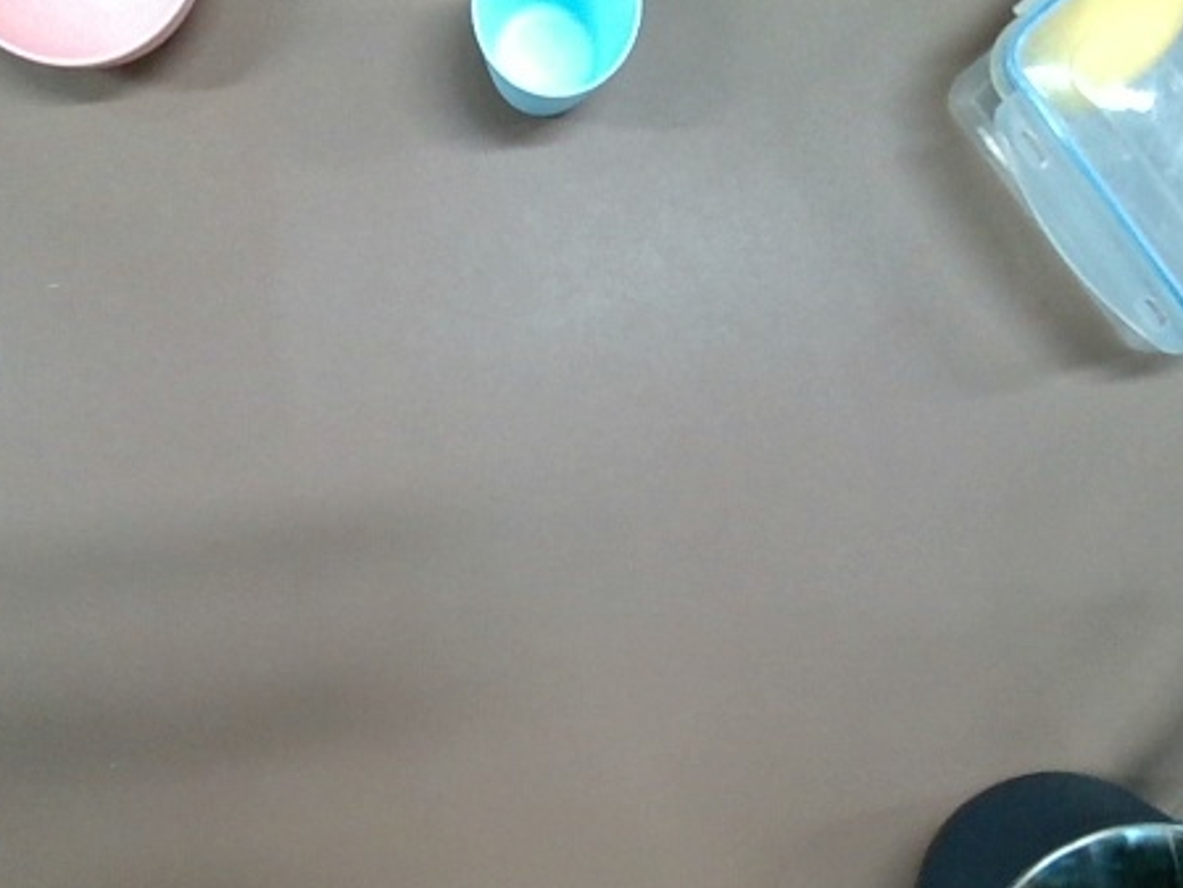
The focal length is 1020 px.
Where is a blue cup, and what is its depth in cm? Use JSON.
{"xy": [554, 3], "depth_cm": 51.9}
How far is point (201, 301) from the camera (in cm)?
55.9
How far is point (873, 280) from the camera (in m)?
0.558
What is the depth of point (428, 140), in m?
0.543
